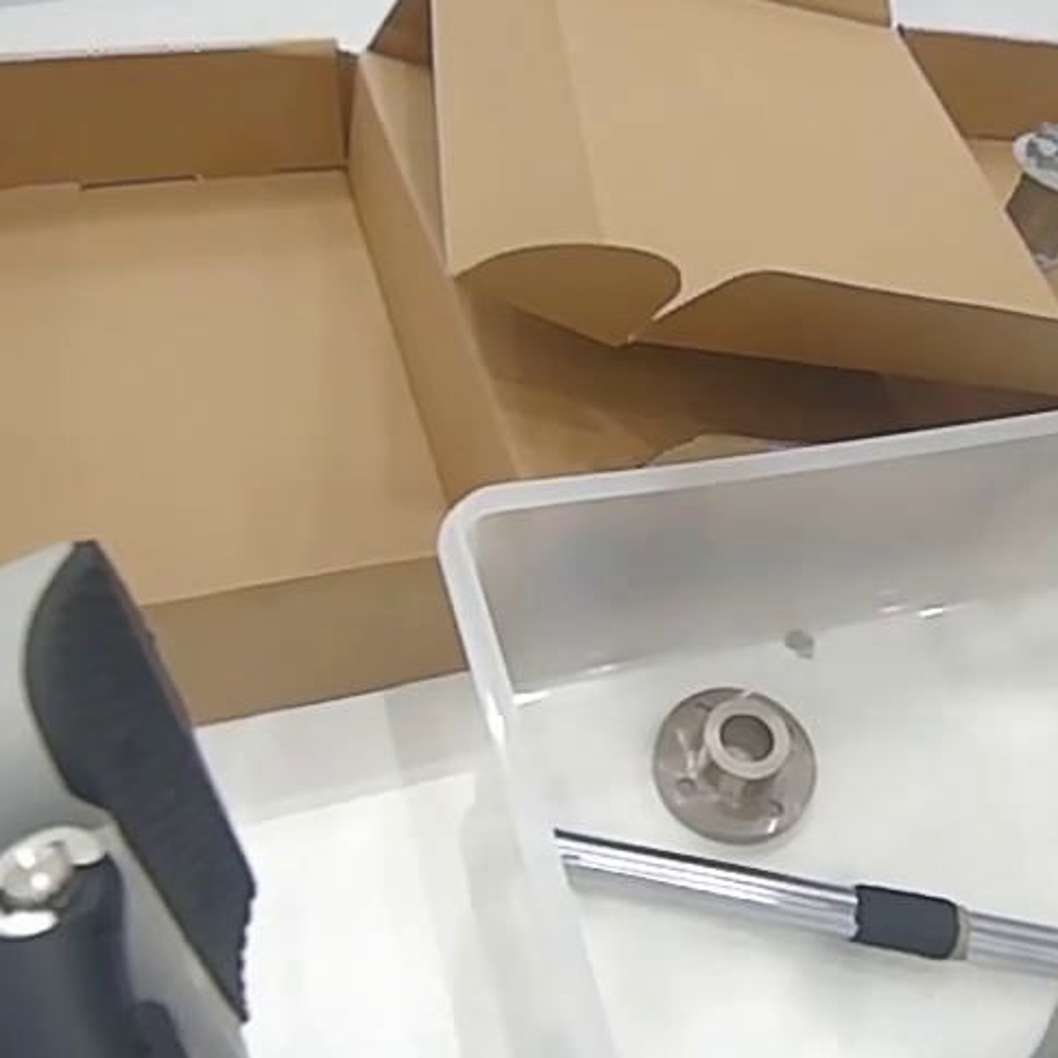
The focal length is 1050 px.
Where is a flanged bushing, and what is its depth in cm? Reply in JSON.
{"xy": [736, 753], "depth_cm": 36.2}
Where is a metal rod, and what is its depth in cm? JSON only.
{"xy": [812, 906], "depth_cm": 33.5}
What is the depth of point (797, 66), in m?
0.521
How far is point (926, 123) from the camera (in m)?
0.516
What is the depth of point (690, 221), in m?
0.417
